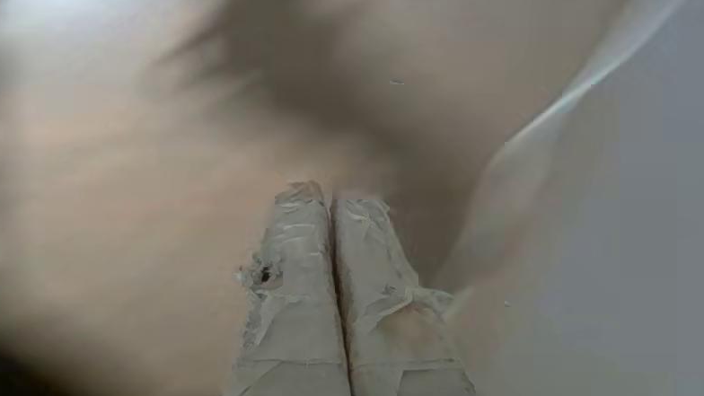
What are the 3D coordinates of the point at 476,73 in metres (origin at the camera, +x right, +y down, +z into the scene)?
(0.113, -0.114, 0.560)

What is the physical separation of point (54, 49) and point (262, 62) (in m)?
0.169

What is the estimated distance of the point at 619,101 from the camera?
61.4 cm

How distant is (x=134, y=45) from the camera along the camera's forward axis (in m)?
0.457

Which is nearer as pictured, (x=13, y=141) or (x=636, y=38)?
(x=13, y=141)

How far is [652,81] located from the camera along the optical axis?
58.6cm

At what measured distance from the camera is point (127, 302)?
586 mm

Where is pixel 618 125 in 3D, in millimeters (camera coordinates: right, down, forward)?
(265, -71, 619)

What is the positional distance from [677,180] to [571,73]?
0.446 feet

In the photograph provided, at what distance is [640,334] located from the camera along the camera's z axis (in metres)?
0.567

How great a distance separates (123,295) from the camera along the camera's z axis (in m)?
0.580

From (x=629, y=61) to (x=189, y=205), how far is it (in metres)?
0.449

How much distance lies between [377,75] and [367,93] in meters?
0.018

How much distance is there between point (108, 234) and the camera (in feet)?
1.752

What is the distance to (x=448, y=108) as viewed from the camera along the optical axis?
569 millimetres

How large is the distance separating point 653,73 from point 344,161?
300 mm

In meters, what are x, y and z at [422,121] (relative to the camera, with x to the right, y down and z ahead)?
(0.065, -0.072, 0.568)

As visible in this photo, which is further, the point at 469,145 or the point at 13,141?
the point at 469,145

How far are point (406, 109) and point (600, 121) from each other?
210 mm

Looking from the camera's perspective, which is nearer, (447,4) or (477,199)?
(447,4)

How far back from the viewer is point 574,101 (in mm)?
604
